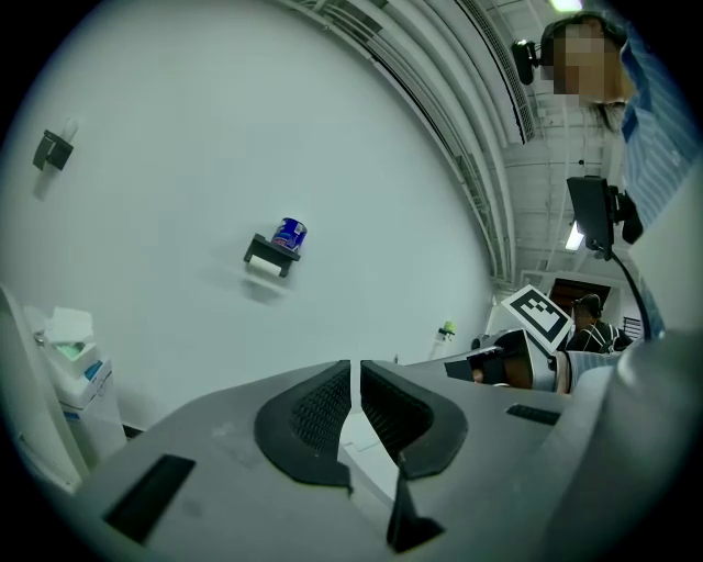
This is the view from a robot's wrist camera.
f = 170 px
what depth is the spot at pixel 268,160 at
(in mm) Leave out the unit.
510
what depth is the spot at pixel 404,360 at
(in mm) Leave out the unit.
1260
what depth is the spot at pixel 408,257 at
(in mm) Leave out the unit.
1077
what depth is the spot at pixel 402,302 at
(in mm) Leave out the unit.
1108
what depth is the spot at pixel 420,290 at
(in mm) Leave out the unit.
1229
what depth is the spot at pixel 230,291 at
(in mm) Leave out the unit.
511
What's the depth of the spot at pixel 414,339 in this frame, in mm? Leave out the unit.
1299
